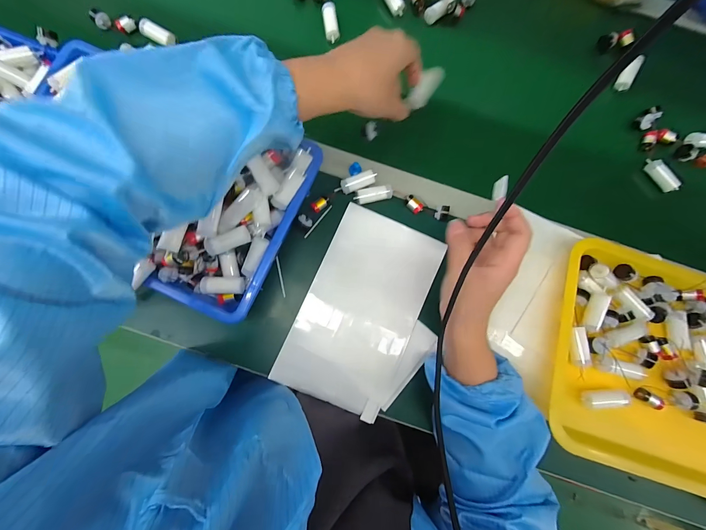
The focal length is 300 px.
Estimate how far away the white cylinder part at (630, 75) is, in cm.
48.2
